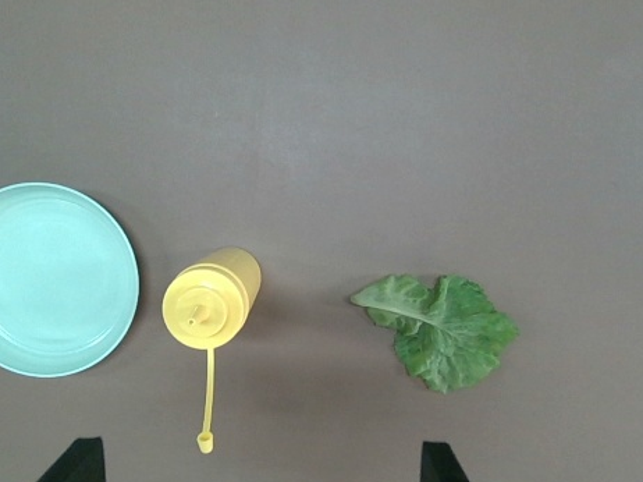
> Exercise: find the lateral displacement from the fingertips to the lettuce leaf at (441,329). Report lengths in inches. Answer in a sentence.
Lining my fingers up with the lettuce leaf at (441,329) takes a sideways move of 6.1 inches to the right.
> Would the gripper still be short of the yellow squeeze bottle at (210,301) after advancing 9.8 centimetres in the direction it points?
yes
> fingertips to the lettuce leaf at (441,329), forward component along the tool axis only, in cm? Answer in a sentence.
In the pointing direction, the distance still to close between the jaws and the lettuce leaf at (441,329) is 38.1 centimetres.
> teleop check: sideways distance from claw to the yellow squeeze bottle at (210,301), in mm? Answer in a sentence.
The arm's lateral step to align the jaws with the yellow squeeze bottle at (210,301) is 56 millimetres to the left.
